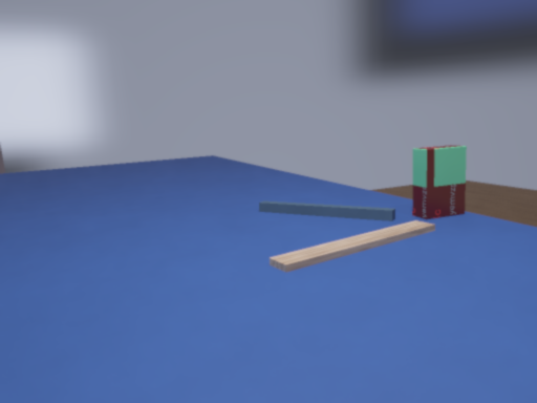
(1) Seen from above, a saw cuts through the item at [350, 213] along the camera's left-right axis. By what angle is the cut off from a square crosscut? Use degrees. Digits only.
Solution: 58
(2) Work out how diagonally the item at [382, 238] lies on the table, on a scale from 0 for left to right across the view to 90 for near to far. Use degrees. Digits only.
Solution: 33
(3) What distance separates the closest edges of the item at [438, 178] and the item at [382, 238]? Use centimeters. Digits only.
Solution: 3
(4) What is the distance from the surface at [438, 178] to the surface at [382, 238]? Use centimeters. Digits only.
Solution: 13
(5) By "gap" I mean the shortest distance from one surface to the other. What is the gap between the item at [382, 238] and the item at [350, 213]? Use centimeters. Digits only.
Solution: 3
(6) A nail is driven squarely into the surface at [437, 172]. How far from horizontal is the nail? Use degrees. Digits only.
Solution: 0
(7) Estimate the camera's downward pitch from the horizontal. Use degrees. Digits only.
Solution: 11
